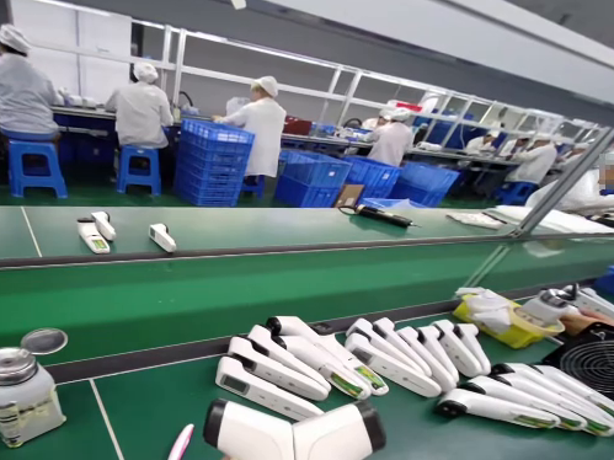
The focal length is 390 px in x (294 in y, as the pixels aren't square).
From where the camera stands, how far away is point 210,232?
103.0 centimetres

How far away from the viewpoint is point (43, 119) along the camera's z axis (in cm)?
268.9

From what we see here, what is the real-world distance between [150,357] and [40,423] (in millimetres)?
159

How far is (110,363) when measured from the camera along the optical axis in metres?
0.385

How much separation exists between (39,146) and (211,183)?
1302 millimetres

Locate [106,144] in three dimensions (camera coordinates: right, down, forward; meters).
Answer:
(-1.895, -1.076, 3.785)

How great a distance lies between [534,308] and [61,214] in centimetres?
103.3

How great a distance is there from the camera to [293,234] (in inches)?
47.80

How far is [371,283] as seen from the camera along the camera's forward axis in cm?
134.4

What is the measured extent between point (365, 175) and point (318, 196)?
0.613 m

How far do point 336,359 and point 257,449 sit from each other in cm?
36.6

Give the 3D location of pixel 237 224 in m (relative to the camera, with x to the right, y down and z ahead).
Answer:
(-0.199, -0.023, 1.147)

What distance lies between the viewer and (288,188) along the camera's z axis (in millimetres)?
4266

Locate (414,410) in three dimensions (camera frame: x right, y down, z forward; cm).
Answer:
(14.4, 30.3, 47.4)

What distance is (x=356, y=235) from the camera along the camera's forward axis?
1346mm

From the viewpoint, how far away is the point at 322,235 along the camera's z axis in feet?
4.121

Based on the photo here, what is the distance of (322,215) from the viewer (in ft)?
4.722
